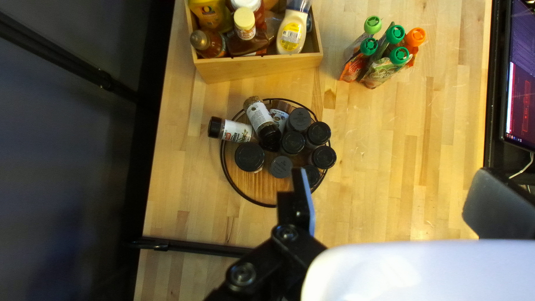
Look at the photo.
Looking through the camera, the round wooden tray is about 663 mm away.
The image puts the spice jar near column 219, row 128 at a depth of 592 mm.
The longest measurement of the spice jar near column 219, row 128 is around 90 mm.
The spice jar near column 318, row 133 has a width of 50 mm.
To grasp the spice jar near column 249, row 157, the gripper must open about 55 mm.
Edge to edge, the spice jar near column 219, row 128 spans 42 mm.
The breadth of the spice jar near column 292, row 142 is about 45 mm.
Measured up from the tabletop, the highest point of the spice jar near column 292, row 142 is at 135 mm.
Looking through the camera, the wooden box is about 622 mm away.
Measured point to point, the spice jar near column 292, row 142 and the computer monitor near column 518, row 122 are 574 mm apart.
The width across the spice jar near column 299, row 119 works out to 45 mm.
